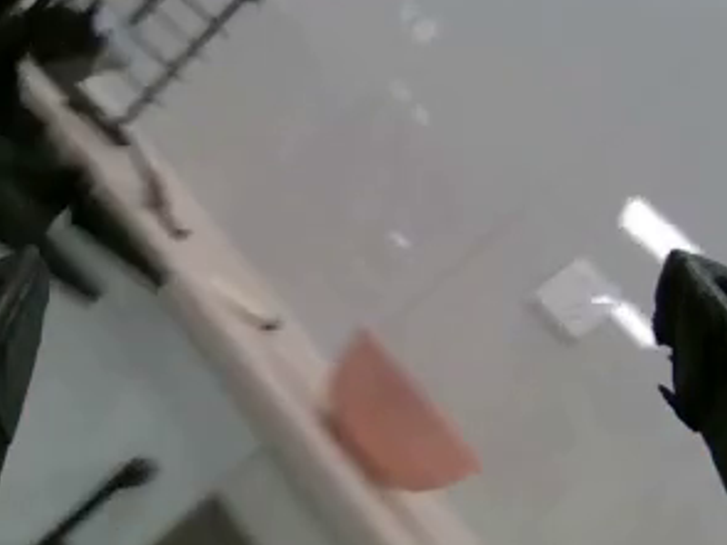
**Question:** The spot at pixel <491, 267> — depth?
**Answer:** Approx. 43.6in

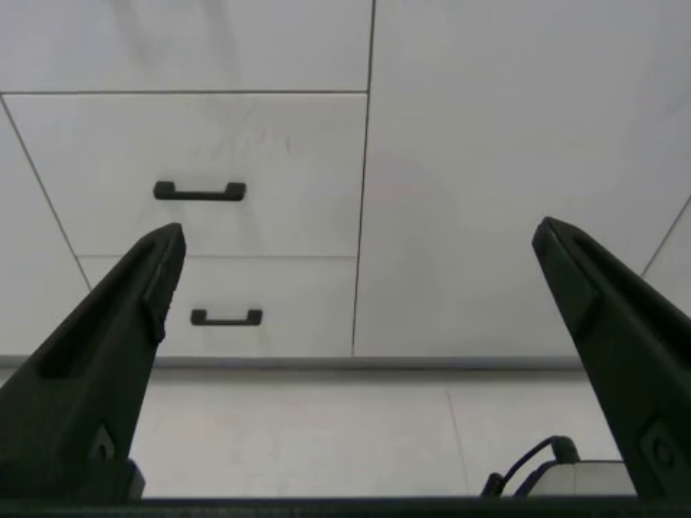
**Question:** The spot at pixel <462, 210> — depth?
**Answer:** Approx. 22.7in

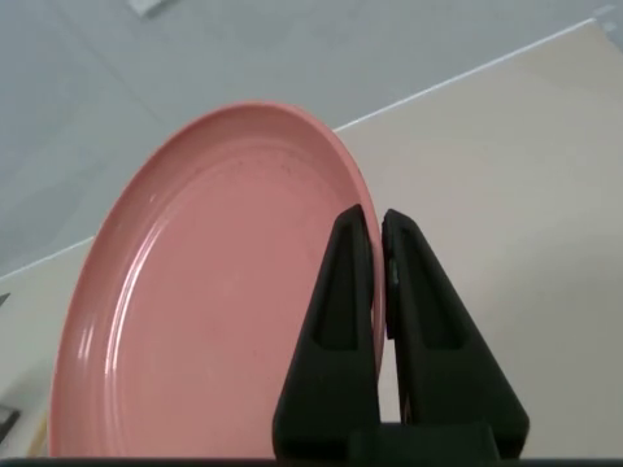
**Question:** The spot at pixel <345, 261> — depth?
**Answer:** Approx. 3.9in

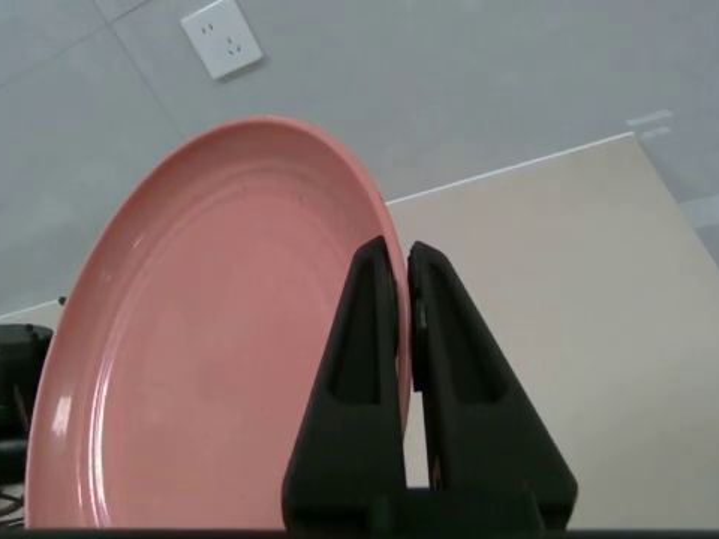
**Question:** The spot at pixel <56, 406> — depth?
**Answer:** Approx. 7.0in

